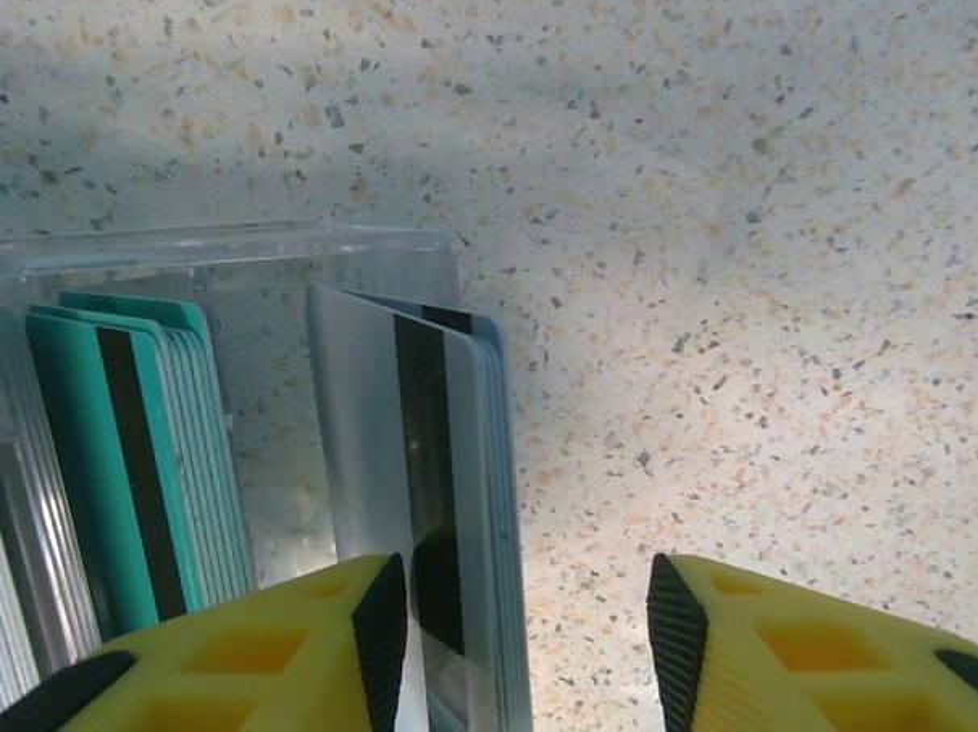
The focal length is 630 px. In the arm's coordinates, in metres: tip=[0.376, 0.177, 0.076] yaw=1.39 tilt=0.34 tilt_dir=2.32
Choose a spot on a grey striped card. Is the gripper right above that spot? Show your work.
Grey striped card: at (423, 440)
Spot straight below the gripper: (528, 586)
Error right in the image ≈ -0.014 m
Error up in the image ≈ 0.020 m
Image right, in the arm's axes = (cos(yaw), sin(yaw)) = (cos(1.39), sin(1.39)) = (0.180, 0.984)
Image up, in the arm's axes = (-sin(yaw), cos(yaw)) = (-0.984, 0.180)
Move = error right × image right + error up × image up = -0.014 × (0.180, 0.984) + 0.020 × (-0.984, 0.180) = (-0.022, -0.010) m
New position = tip + move = (0.376, 0.177) + (-0.022, -0.010) = (0.354, 0.167) m
Length of the move = √((-0.022)² + (-0.010)²) = 0.024 m
Lined up (within 0.02 m)? 0.024 ≥ 0.02, so no
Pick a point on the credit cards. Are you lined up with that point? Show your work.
Credit cards: at (131, 440)
Spot straight below the gripper: (528, 586)
Error right in the image ≈ -0.057 m
Error up in the image ≈ 0.021 m
Image right, in the arm's axes = (cos(yaw), sin(yaw)) = (cos(1.39), sin(1.39)) = (0.180, 0.984)
Image up, in the arm's axes = (-sin(yaw), cos(yaw)) = (-0.984, 0.180)
Move = error right × image right + error up × image up = -0.057 × (0.180, 0.984) + 0.021 × (-0.984, 0.180) = (-0.031, -0.052) m
New position = tip + move = (0.376, 0.177) + (-0.031, -0.052) = (0.345, 0.125) m
Length of the move = √((-0.031)² + (-0.052)²) = 0.061 m
Lined up (within 0.02 m)? 0.061 ≥ 0.02, so no
